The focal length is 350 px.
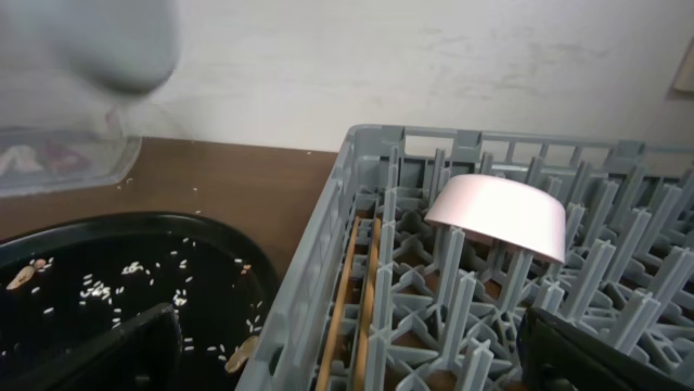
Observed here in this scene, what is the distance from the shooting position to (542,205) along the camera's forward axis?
0.894 feet

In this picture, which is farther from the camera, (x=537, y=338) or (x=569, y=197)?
(x=569, y=197)

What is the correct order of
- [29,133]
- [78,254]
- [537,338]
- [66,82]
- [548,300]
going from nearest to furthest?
[537,338]
[548,300]
[78,254]
[29,133]
[66,82]

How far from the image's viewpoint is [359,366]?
246 mm

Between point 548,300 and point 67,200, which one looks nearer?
point 548,300

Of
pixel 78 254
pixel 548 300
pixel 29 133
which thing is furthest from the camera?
pixel 29 133

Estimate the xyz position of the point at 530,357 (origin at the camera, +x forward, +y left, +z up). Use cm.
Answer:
(8.8, -4.7, -4.1)

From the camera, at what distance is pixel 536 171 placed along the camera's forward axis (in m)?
0.43

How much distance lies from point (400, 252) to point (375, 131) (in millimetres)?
170

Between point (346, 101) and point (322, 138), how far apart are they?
81 millimetres

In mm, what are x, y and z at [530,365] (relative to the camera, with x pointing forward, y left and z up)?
(88, -47, -43)

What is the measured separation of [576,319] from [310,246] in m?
0.23

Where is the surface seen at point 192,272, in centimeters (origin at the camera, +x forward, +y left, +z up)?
(35.6, 15.4, -7.9)

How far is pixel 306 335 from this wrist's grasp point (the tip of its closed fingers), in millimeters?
148

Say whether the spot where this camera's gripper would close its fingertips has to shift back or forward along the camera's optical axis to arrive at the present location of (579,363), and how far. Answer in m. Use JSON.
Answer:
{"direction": "back", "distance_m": 0.024}

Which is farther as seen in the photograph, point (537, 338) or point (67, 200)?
point (67, 200)

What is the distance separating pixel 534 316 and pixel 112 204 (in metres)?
0.53

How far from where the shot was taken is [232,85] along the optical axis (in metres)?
0.62

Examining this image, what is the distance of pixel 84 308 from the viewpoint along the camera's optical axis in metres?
0.31

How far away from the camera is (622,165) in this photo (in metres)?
0.43

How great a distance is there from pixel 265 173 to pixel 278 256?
8.39 inches

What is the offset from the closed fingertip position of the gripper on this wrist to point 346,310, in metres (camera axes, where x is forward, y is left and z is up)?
(0.203, -0.002, -0.063)

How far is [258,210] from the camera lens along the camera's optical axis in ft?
1.55

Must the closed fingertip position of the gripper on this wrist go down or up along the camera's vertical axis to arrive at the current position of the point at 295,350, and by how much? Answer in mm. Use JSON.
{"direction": "down", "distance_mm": 58}

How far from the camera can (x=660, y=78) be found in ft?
1.64

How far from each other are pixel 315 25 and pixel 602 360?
57.8 cm

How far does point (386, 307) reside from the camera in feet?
0.89
